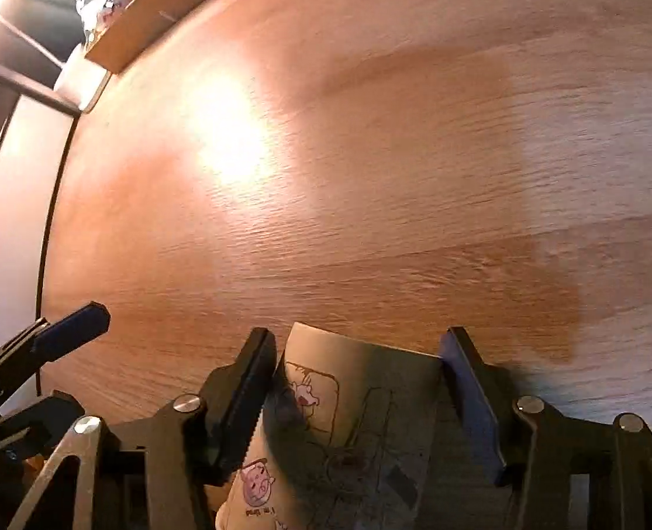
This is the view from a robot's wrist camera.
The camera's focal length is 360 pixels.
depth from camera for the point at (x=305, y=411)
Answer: 4.0 inches
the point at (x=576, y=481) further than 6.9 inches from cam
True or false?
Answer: False
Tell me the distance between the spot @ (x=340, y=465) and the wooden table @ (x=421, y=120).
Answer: 5.8 inches
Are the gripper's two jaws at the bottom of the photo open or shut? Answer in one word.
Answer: Open
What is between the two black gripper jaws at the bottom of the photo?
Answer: A pale item with cartoon pictures
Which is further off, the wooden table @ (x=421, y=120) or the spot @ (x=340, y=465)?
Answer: The wooden table
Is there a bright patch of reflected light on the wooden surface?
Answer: Yes, towards the upper left
